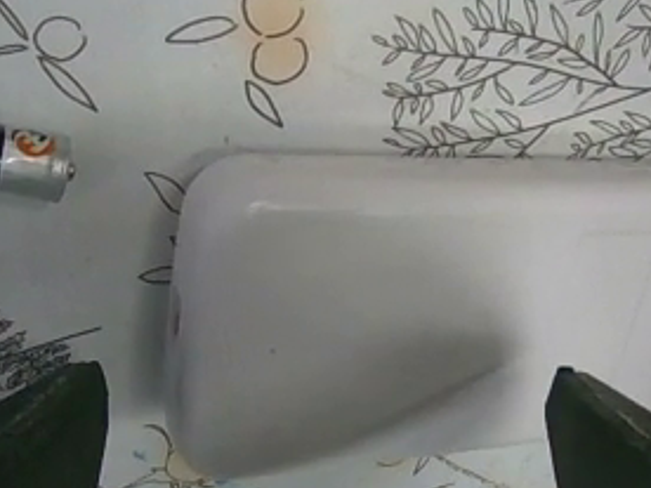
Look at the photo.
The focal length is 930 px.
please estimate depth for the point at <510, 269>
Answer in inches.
Its depth is about 6.0 inches.
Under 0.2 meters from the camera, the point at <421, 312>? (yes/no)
Yes
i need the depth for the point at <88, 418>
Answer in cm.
13.9 centimeters or so.
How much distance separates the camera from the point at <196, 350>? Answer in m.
Maybe 0.141 meters.
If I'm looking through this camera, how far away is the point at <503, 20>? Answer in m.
0.153 meters.
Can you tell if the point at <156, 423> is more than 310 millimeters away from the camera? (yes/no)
No
